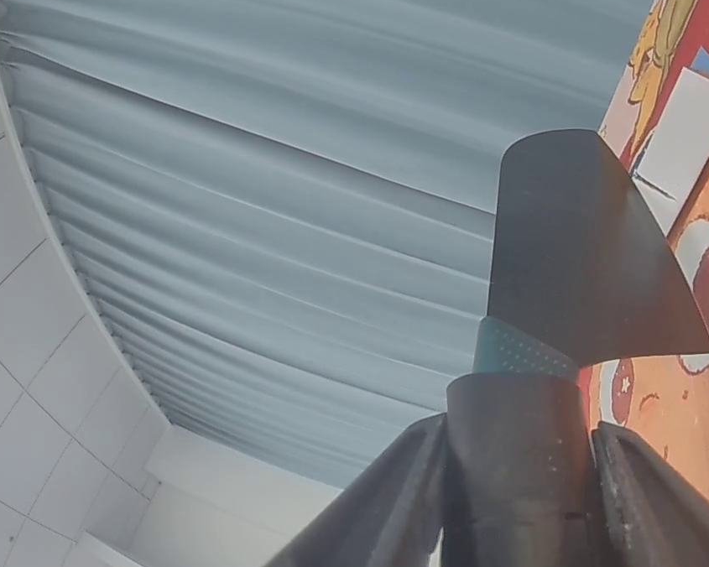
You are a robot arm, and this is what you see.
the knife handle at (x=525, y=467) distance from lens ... 71 millimeters
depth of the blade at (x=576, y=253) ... 106 millimeters
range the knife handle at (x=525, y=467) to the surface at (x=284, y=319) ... 1820 millimeters
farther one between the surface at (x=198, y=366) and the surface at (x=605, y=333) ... the surface at (x=198, y=366)
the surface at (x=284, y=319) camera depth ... 1860 millimeters
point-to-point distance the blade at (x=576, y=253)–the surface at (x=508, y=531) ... 73 millimeters
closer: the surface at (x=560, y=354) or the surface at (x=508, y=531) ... the surface at (x=508, y=531)
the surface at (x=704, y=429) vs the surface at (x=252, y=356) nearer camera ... the surface at (x=704, y=429)
